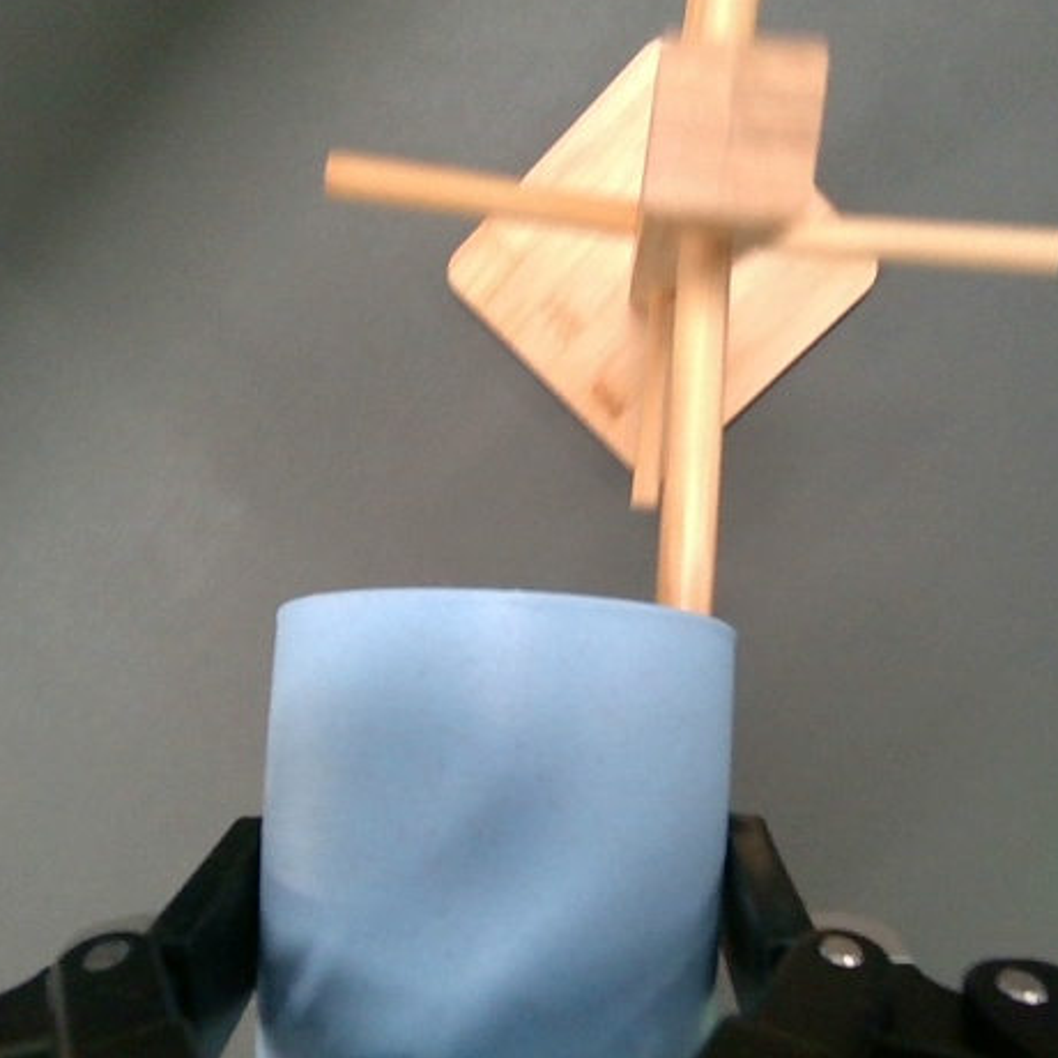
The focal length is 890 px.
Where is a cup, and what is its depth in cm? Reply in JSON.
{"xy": [495, 808], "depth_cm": 10.9}
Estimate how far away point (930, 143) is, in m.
0.443
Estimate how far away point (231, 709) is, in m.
0.537
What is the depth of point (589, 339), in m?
0.470
